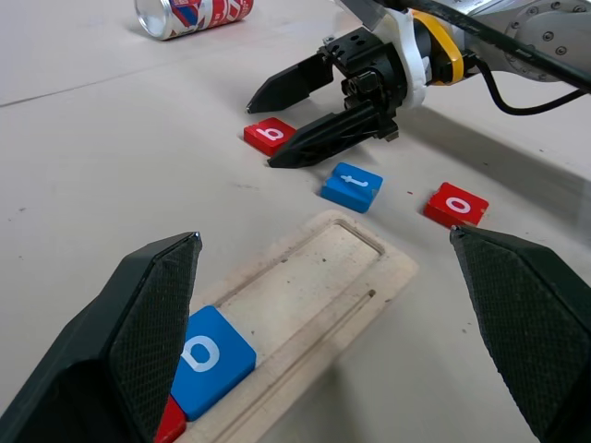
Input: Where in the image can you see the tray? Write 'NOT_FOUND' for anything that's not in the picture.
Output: 355,273
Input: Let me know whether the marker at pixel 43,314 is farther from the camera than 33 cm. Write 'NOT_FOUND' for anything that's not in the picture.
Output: NOT_FOUND
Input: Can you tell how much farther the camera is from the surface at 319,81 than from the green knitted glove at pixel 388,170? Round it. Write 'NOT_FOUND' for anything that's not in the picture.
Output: NOT_FOUND
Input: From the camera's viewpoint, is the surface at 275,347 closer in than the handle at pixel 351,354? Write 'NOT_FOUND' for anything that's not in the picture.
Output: NOT_FOUND
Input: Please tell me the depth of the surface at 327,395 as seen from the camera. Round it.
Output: approx. 14 cm
